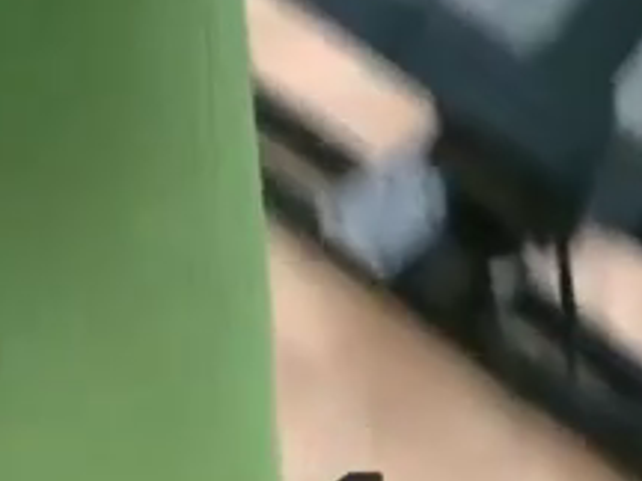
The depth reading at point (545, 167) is 452mm.
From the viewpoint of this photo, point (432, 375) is 541mm away.
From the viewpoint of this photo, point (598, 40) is 458mm away.
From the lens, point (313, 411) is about 503mm away.
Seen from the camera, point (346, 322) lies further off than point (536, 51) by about 90mm.
